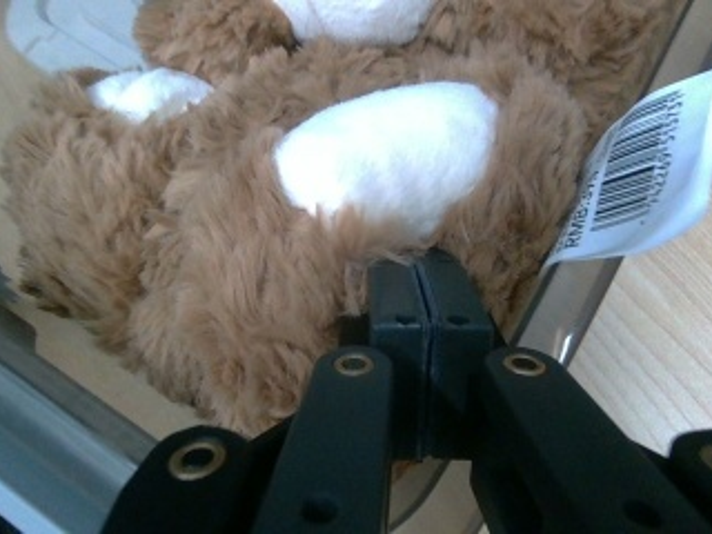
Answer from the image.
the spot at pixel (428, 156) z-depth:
11.5 cm
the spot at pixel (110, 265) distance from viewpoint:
13.8 cm
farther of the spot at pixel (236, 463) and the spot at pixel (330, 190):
The spot at pixel (330, 190)
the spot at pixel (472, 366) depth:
8.0 cm
